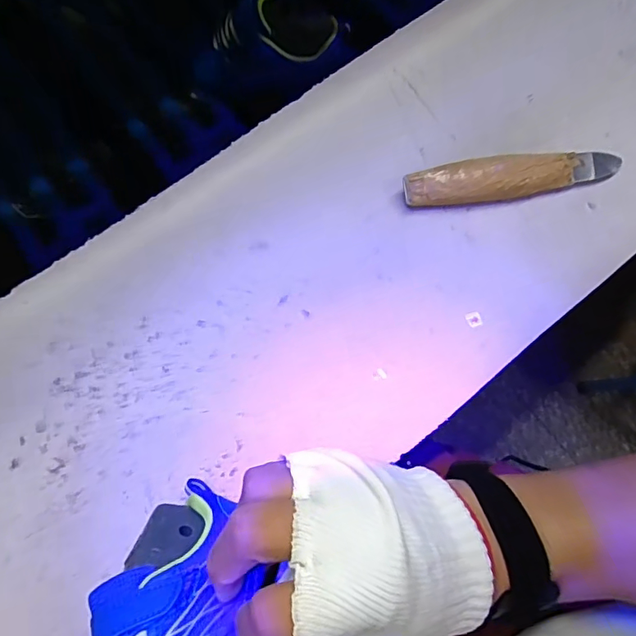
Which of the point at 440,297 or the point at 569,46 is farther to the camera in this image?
the point at 569,46

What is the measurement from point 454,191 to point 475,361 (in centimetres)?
12.3

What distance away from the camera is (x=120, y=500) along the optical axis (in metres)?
0.31

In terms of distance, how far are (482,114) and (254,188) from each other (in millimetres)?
196

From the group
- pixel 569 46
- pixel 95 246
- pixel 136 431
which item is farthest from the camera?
pixel 569 46

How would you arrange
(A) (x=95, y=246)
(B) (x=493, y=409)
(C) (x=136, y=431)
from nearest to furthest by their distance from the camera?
(C) (x=136, y=431) → (A) (x=95, y=246) → (B) (x=493, y=409)

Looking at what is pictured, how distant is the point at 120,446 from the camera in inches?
12.64

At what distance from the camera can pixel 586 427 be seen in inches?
41.93

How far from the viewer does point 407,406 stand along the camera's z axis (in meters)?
0.34

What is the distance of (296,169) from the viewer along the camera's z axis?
1.237 ft

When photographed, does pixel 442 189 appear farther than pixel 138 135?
No

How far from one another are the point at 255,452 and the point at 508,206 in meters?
0.26

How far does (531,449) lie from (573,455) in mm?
88

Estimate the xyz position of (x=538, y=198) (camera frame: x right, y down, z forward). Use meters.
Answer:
(0.168, -0.091, 0.380)

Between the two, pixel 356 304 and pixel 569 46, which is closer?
pixel 356 304

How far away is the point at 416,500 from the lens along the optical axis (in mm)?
247

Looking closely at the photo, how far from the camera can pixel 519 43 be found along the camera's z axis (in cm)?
41.7

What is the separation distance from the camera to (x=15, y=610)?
29.1 cm

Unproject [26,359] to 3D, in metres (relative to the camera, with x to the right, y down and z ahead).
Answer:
(-0.201, 0.028, 0.334)

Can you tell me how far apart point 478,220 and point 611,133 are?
5.56 inches

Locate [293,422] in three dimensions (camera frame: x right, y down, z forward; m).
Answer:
(-0.017, 0.071, 0.336)

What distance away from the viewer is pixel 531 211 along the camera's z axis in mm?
379

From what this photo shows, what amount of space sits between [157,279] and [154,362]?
0.199ft
